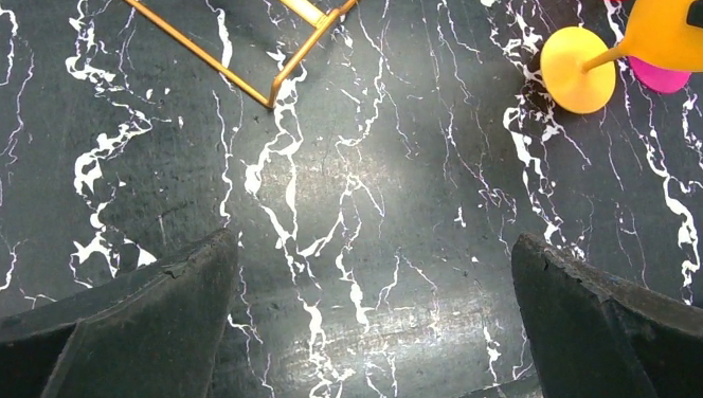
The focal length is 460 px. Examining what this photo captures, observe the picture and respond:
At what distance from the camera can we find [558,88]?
0.36 m

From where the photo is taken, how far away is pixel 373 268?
33.9cm

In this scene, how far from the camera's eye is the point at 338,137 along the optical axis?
34.6 centimetres

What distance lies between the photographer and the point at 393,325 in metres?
0.34

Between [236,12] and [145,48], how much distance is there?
0.07 meters

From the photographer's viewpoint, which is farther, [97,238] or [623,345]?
[97,238]

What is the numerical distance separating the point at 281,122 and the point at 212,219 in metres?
0.09

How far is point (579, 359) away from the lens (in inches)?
3.78

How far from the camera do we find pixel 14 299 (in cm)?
29.4

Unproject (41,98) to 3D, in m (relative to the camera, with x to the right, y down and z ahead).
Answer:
(-0.204, -0.066, 0.311)

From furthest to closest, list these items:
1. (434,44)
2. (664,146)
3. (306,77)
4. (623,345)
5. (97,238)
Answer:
(664,146) → (434,44) → (306,77) → (97,238) → (623,345)

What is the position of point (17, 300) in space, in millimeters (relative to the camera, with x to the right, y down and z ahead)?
(-205, 62, 294)

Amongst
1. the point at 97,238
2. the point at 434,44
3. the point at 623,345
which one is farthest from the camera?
the point at 434,44

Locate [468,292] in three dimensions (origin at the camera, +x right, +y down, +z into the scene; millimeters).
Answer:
(91, 72, 351)

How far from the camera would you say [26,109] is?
1.011ft

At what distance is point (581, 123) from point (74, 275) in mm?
407

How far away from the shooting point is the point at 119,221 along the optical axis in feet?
1.02

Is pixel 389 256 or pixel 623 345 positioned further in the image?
pixel 389 256

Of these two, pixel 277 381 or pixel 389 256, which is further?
pixel 389 256

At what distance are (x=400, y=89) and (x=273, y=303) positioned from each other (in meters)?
0.19

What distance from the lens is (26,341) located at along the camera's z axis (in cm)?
6.8

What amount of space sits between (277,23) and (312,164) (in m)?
0.11

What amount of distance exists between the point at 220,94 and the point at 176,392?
0.26 m
